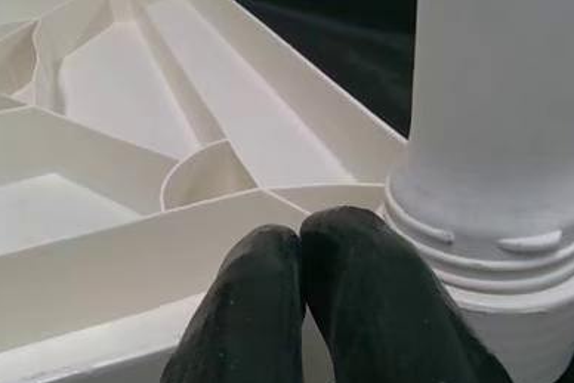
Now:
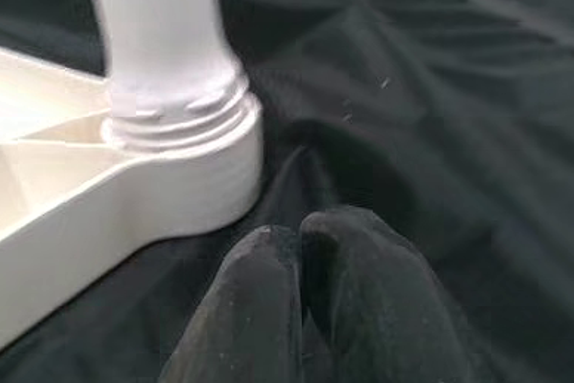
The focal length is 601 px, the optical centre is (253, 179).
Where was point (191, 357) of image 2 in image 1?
on the gripper
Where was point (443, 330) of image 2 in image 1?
on the gripper
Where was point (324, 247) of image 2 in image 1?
on the gripper
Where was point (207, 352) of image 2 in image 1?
on the gripper
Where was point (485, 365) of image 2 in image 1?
on the gripper
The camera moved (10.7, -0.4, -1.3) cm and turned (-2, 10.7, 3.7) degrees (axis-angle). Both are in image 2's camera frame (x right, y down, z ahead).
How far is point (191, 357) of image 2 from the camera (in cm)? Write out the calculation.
In image 1: it moves with the camera, so can't triangulate
Depth by eye ≈ 6.6 cm
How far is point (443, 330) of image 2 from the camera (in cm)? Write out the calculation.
In image 1: it moves with the camera, so can't triangulate
Depth by eye ≈ 6.3 cm
